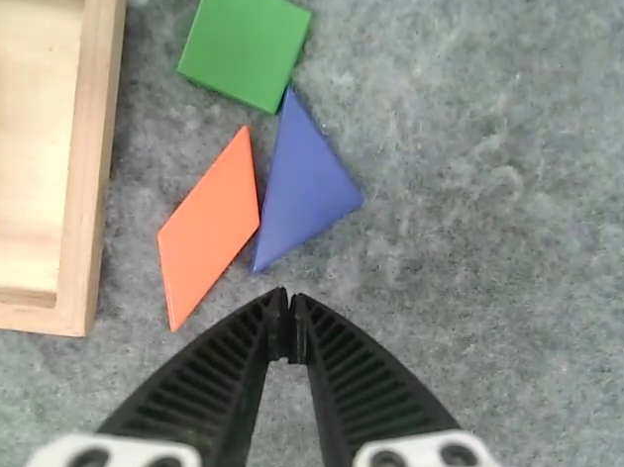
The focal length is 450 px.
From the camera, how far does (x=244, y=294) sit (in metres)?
0.17

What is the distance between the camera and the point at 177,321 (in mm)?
160

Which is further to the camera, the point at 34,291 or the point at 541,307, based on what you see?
the point at 541,307

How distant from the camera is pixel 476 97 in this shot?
0.17 meters

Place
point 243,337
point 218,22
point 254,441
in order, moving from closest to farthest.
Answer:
point 243,337, point 218,22, point 254,441

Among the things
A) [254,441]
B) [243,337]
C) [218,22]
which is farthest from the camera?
[254,441]

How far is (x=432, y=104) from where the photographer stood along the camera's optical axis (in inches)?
6.57

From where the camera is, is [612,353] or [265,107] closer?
[265,107]

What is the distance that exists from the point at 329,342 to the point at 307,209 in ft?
0.20

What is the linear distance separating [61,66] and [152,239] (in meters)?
0.07

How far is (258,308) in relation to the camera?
122 mm

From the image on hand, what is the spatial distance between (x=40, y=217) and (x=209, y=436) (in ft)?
0.39

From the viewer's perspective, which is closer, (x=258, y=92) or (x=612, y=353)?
(x=258, y=92)

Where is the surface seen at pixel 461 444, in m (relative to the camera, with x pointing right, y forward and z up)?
(0.025, 0.076, -0.035)

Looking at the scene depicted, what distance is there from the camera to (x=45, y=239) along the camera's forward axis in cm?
15.8

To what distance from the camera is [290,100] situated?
157 millimetres

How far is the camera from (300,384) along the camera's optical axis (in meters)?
0.17

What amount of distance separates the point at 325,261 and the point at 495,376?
8.4 cm

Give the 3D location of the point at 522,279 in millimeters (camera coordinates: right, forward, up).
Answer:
(83, 178, -18)

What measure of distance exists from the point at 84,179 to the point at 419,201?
0.390 ft

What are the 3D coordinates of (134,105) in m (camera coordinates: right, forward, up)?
(-0.063, 0.159, 0.045)

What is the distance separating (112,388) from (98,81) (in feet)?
0.36

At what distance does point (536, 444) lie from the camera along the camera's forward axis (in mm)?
188
